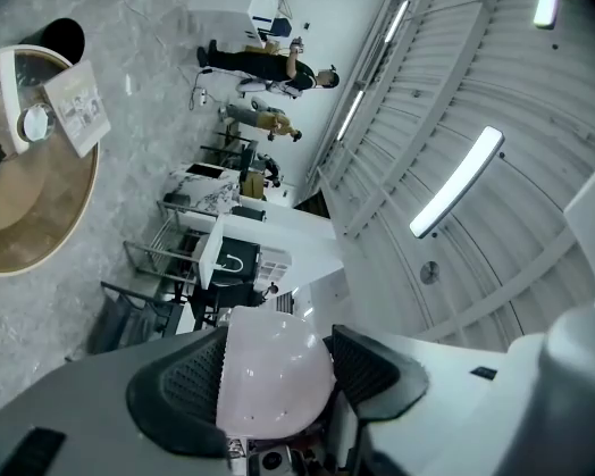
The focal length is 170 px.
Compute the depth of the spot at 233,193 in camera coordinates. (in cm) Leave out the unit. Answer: 203.5
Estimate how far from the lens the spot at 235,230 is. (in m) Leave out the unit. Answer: 2.218
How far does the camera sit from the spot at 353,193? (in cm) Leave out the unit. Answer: 350.4
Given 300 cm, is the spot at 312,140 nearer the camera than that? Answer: no
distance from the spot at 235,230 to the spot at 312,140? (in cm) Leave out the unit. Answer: 404.2
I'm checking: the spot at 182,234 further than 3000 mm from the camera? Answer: no
